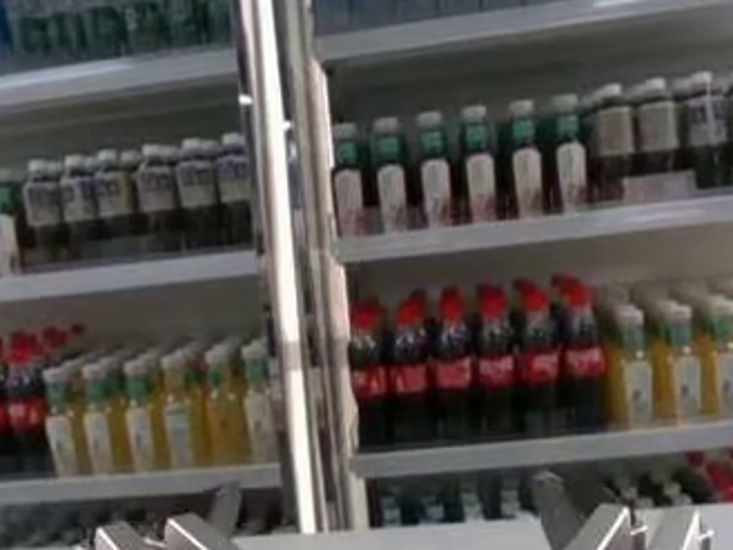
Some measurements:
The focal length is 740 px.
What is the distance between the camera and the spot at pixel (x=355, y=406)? Approx. 1.23 metres.
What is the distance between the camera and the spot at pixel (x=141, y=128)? Approx. 1.55 metres.
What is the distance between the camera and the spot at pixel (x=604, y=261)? Approx. 1.49 metres.
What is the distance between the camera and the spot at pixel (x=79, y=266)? Approx. 1.32 metres.
